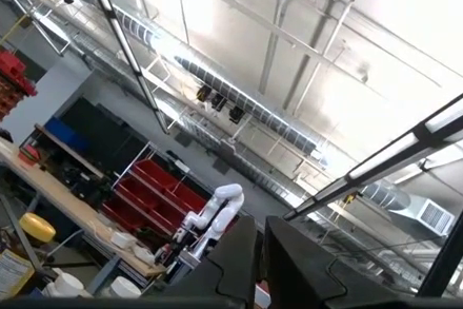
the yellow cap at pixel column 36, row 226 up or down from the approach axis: down
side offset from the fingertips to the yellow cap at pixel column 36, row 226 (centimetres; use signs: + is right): -27.6
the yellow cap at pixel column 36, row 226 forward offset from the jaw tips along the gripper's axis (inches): 12.2
